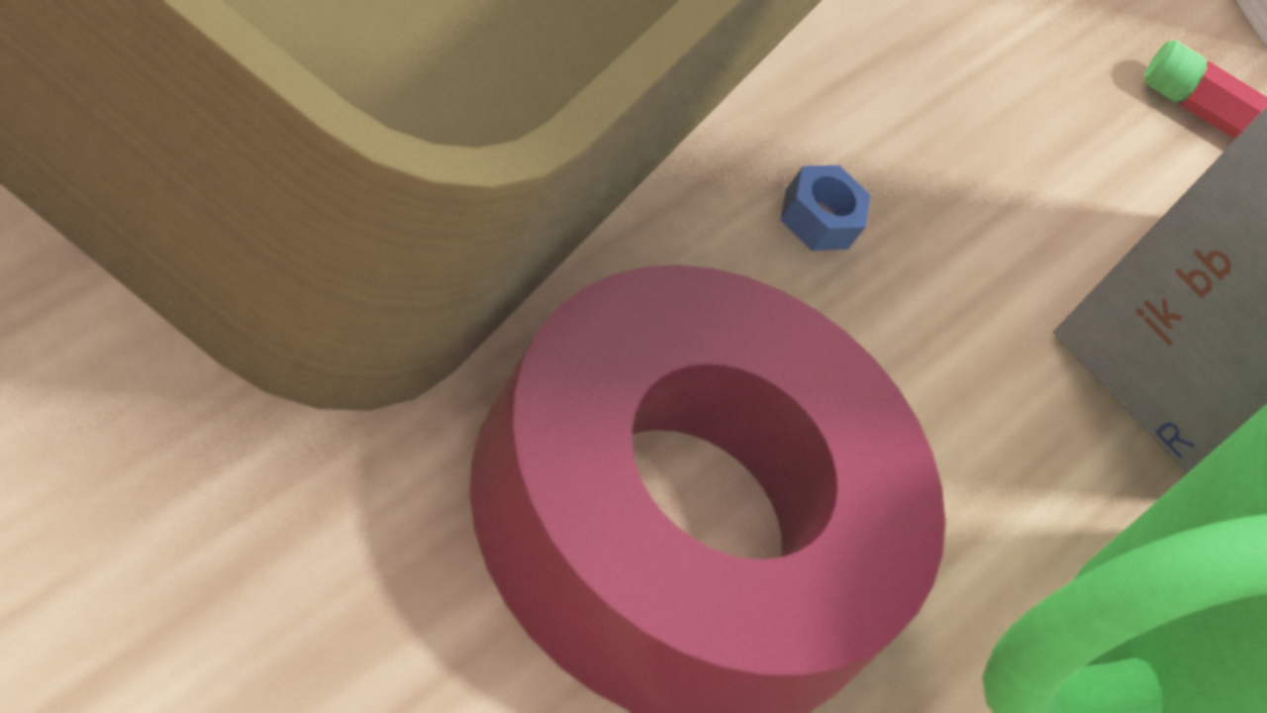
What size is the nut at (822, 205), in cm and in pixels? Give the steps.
True size ~ 1.4 cm
Endpoints: (794, 178), (856, 237)
Size in the image = sqrt((856 - 794)**2 + (237 - 178)**2) = 86 px
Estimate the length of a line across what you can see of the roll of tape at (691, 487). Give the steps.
True size ~ 6.5 cm
Endpoints: (537, 333), (867, 663)
Size in the image = sqrt((867 - 537)**2 + (663 - 333)**2) = 467 px
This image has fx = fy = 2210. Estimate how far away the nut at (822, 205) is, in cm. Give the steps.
Depth = focal length * true size / size in the image = 2210 * 1.4 / 86 = 36.0 cm
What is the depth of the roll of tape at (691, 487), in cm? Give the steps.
Depth = focal length * true size / size in the image = 2210 * 6.5 / 467 = 30.8 cm
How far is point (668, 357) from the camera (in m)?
0.319
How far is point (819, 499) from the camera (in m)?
0.323
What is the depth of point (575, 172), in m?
0.293
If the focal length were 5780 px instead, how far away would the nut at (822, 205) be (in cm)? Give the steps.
Depth = focal length * true size / size in the image = 5780 * 1.4 / 86 = 94.1 cm
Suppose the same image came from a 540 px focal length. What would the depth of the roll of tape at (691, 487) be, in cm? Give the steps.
Depth = focal length * true size / size in the image = 540 * 6.5 / 467 = 7.5 cm
